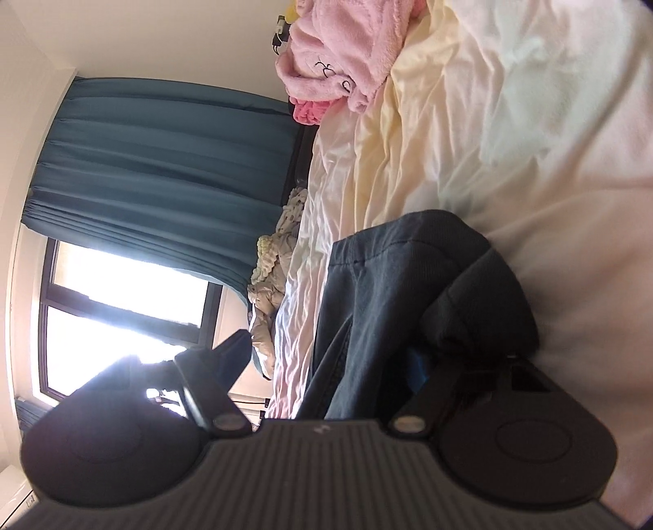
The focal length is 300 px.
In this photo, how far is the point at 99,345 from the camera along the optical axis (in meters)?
1.66

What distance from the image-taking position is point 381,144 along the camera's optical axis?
356 millimetres

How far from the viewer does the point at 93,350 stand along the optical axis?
1.64 metres

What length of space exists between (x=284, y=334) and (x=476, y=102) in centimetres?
49.5

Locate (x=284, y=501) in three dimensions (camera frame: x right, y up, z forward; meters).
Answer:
(-0.006, -0.038, 0.037)

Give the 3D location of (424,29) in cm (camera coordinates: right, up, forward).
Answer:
(10.6, 23.8, 23.1)

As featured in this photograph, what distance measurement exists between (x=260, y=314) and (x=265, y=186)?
0.81 meters

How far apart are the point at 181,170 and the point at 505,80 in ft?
5.89

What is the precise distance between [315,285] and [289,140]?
4.976ft

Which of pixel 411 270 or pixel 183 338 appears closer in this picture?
pixel 411 270

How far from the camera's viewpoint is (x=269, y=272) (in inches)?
49.97

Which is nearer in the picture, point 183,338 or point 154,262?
point 154,262

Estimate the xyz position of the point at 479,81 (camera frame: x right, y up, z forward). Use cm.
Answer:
(10.7, 12.2, 15.8)

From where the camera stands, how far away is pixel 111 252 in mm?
1484

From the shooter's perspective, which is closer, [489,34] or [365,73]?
[489,34]

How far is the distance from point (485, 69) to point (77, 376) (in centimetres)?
258.0

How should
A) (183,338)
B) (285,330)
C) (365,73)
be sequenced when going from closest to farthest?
(365,73) → (285,330) → (183,338)

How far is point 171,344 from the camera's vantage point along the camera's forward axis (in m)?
1.75

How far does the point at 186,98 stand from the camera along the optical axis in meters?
1.62

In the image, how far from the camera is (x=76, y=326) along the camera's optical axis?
5.298 ft

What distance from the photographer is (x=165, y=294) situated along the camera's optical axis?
1760mm

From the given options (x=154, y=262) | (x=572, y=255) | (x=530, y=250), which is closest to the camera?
(x=572, y=255)

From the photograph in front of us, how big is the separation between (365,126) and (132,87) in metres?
2.02
